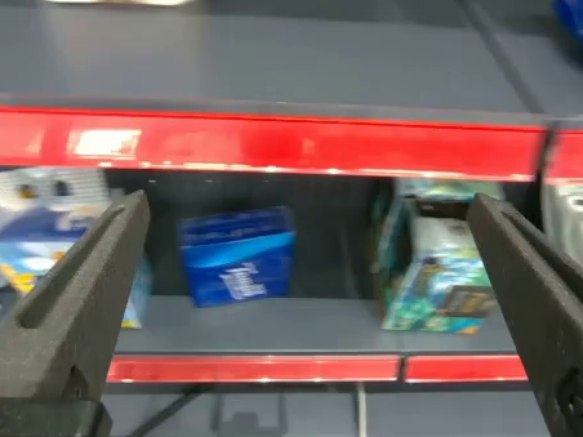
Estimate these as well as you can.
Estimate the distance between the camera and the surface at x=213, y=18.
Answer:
379 millimetres
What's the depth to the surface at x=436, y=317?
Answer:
611 millimetres
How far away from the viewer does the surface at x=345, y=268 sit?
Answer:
709 millimetres
